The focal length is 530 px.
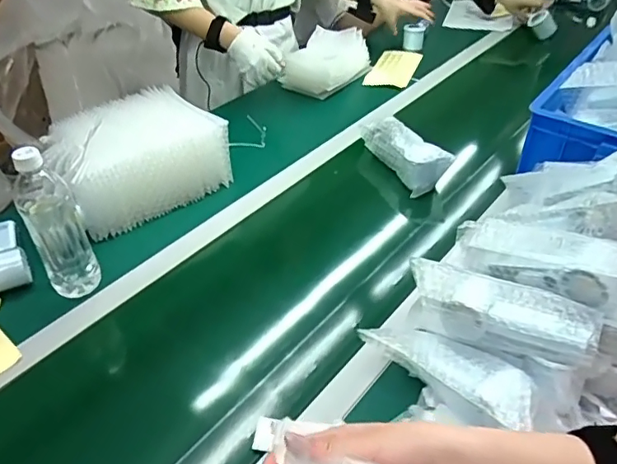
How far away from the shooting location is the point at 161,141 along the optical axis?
2.839ft

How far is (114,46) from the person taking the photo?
1692 millimetres

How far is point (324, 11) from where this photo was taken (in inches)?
58.71

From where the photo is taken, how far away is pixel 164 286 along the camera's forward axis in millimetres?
1016

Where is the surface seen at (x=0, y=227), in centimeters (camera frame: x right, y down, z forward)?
(-48.2, -0.8, 83.0)

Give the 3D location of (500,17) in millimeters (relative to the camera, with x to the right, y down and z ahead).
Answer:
(549, -613, 1522)

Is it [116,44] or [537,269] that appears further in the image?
[116,44]

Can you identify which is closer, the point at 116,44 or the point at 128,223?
the point at 128,223

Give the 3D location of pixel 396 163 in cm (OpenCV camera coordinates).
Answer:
(15.9, -12.4, 96.1)

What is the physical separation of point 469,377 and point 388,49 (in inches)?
43.98

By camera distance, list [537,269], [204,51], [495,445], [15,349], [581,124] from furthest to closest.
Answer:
[204,51] → [581,124] → [15,349] → [537,269] → [495,445]

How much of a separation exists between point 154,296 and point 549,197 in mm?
700

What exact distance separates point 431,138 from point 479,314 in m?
1.29

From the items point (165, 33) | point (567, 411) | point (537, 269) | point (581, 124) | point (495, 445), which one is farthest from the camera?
point (165, 33)

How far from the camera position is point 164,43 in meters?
1.67

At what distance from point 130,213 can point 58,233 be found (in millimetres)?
161

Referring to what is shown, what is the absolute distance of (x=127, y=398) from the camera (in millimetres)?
1030

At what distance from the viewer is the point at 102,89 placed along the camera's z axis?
1.62m

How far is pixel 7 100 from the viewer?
5.274 ft

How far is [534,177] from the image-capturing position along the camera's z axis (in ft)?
2.26

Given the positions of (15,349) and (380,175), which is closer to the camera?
(15,349)

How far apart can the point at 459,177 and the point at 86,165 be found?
3.599 ft

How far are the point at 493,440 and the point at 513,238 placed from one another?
1.100 ft
